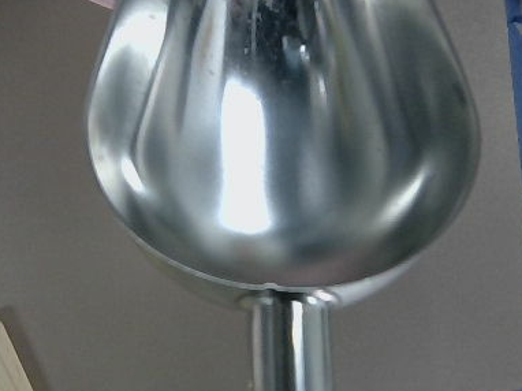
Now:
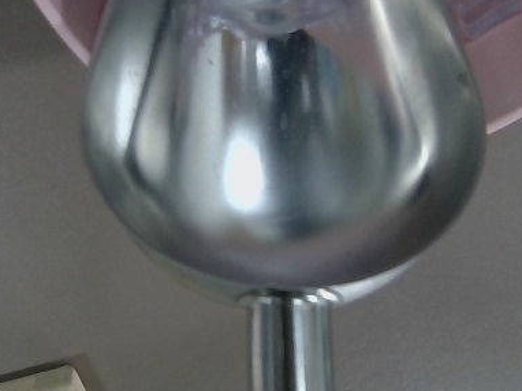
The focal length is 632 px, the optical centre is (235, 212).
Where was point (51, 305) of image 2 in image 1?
out of view
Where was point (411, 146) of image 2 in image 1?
moved
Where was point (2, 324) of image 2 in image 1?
out of view
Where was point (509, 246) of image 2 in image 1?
hidden
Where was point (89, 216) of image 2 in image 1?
[12, 161]
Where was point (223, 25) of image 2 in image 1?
out of view
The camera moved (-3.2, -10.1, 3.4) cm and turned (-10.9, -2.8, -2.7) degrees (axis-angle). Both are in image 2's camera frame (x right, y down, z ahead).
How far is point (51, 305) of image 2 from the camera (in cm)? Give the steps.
In image 1: out of view, so can't triangulate
Depth: about 32.9 cm
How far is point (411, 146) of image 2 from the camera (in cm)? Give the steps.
In image 1: it moved, so can't triangulate
Depth: about 14.7 cm
